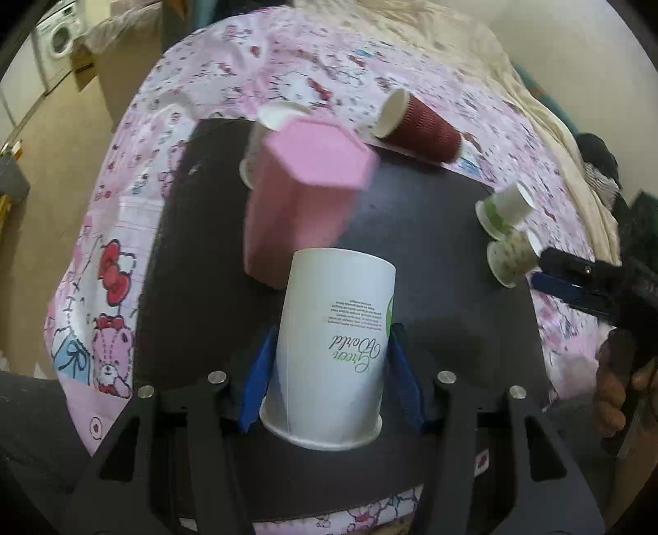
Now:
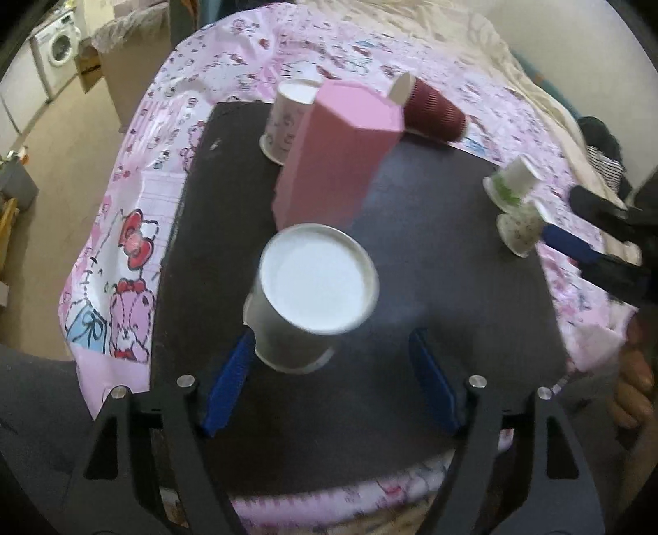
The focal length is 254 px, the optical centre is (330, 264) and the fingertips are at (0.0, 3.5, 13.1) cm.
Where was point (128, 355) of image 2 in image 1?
[111, 391]
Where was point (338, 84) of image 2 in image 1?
[306, 121]
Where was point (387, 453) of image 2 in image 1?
[364, 479]
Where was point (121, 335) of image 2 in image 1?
[103, 370]
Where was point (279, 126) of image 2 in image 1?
[256, 155]
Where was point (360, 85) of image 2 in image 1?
[332, 120]
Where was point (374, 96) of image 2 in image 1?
[346, 134]
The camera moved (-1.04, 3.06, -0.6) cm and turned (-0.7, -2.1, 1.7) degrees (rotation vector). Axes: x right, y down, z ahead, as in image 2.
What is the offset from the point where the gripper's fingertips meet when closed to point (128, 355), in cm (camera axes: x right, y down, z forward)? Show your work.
In image 1: (111, 391)
Lens distortion: too large to triangulate
Depth by eye ≈ 12.6 cm
Right of the camera ≈ -14.1 cm
Down from the camera ≈ 6.4 cm
From the fingertips = (right, down, depth) - fingertips = (-14.1, 6.4, 12.6) - (0.0, 3.5, 13.1) = (-14.1, 2.9, -0.5) cm
Between the fingers? no
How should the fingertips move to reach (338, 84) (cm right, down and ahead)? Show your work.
In image 1: (306, 121)
Lens distortion: too large to triangulate
Depth by eye ≈ 11.6 cm
Right of the camera ≈ 0.4 cm
Down from the camera ≈ -10.0 cm
From the fingertips = (right, down, depth) - fingertips = (0.4, -10.0, 11.6) - (0.0, 3.5, 13.1) = (0.4, -13.5, -1.5) cm
Between the fingers? no
